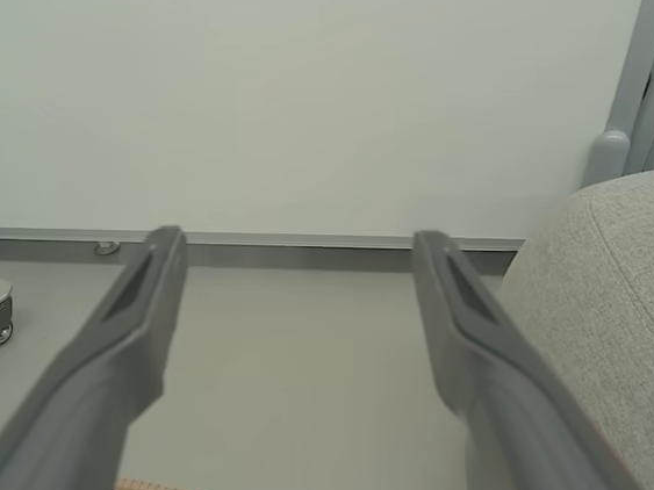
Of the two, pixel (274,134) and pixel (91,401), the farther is pixel (274,134).
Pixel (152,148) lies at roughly 70.0 centimeters from the camera.
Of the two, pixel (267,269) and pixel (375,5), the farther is pixel (267,269).
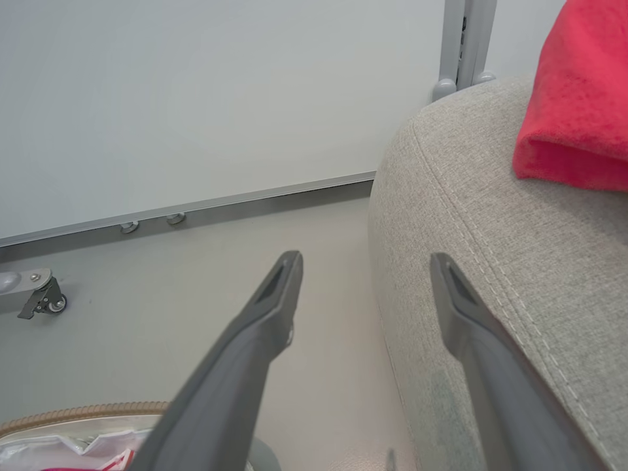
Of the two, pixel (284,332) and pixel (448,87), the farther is pixel (448,87).
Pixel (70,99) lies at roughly 50.6 centimeters from the camera.
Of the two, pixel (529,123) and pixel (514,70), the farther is pixel (514,70).
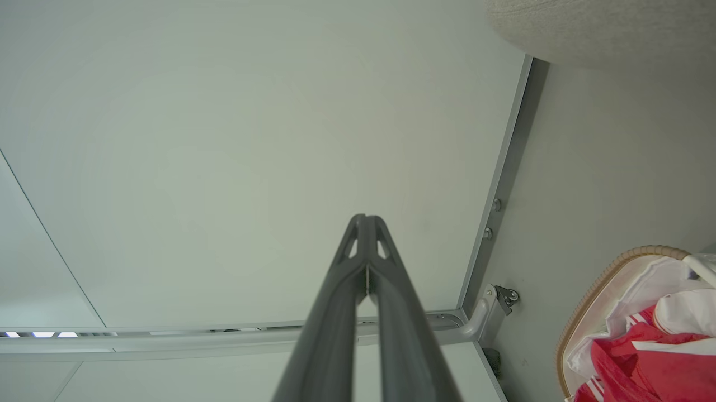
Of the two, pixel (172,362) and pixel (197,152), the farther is pixel (172,362).
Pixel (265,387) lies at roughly 69.4 centimeters from the camera.
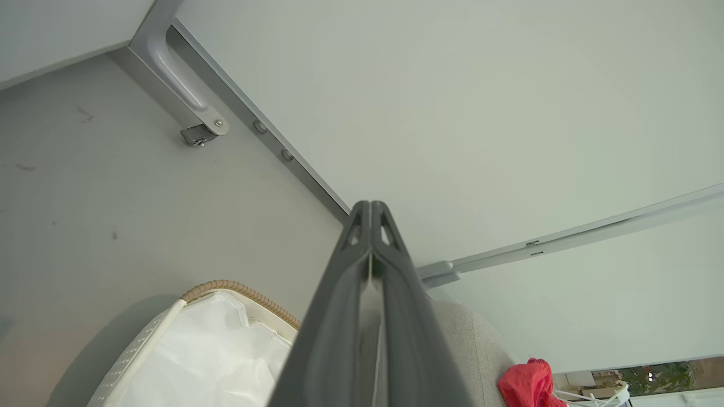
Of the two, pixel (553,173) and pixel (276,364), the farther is pixel (553,173).
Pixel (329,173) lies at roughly 73.7 centimeters from the camera.
